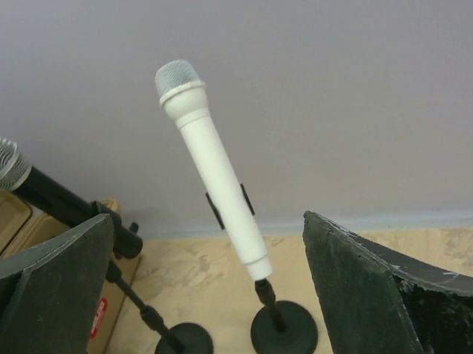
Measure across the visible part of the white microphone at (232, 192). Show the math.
Actual size: about 22.6 cm
Edges: (167, 64), (271, 268)
Apparent size = sqrt((271 - 167)^2 + (268 - 64)^2) = 229 px
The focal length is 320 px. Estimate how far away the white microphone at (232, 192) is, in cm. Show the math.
Distance = focal length * actual size / apparent size = 320 * 22.6 / 229 = 31.6 cm
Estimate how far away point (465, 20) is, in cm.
38.9
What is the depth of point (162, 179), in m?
0.722
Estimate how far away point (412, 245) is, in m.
0.570
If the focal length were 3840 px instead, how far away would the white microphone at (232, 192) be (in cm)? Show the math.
Distance = focal length * actual size / apparent size = 3840 * 22.6 / 229 = 379.0 cm
